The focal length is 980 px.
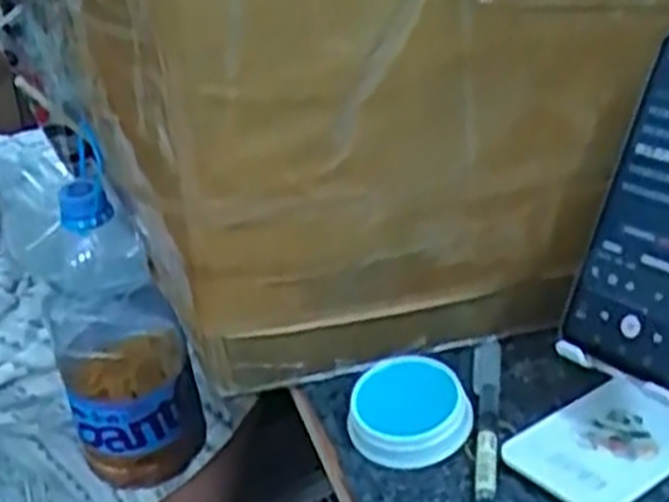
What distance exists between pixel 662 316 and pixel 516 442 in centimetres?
9.5

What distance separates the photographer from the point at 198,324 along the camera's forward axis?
553 millimetres

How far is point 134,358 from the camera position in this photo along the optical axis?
727mm

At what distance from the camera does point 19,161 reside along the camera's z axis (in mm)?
1226

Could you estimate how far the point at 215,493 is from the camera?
42.41 inches

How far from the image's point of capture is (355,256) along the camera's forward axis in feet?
1.68

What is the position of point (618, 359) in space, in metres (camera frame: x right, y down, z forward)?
(0.133, 0.051, 0.464)

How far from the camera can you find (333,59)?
18.53 inches

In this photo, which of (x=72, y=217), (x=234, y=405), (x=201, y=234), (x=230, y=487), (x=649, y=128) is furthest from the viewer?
(x=230, y=487)

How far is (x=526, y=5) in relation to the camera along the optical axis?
0.48 m

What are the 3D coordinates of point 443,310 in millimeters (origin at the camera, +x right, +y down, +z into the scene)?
(60, 33, 544)

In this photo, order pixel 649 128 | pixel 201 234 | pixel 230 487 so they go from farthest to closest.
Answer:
1. pixel 230 487
2. pixel 201 234
3. pixel 649 128

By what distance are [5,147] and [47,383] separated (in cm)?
41.6

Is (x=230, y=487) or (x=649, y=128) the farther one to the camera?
(x=230, y=487)

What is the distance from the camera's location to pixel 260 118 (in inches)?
18.93

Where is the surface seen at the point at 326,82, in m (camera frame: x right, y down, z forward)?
(-0.004, -0.082, 0.476)

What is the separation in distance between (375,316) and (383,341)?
0.84 inches

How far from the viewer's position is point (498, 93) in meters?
0.49

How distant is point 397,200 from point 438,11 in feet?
0.32

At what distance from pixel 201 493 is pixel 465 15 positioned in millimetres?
765

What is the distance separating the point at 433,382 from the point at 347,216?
3.73 inches

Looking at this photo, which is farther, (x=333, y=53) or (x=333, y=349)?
(x=333, y=349)

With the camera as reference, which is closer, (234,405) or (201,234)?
(201,234)
